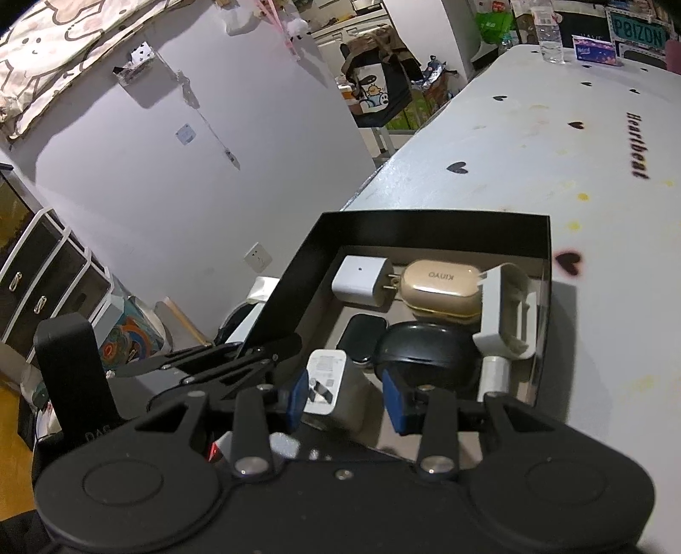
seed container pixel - seed container not visible
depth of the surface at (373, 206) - 37.7cm
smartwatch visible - 0
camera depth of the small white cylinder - 17.9cm
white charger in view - 1
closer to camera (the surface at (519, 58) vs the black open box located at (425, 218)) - the black open box located at (425, 218)
